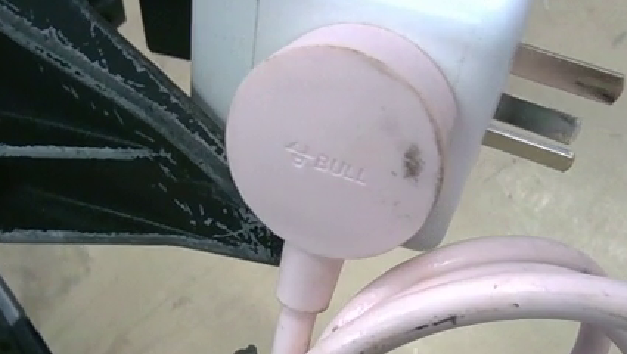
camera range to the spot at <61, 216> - 0.14 metres
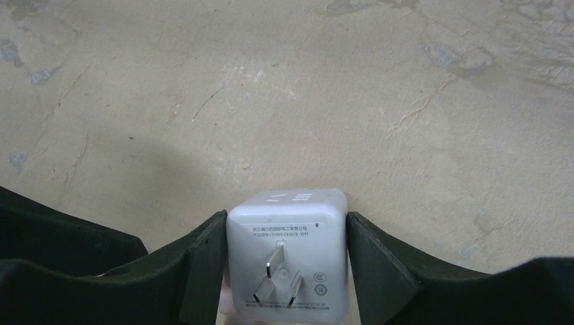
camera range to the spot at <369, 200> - 0.19 metres
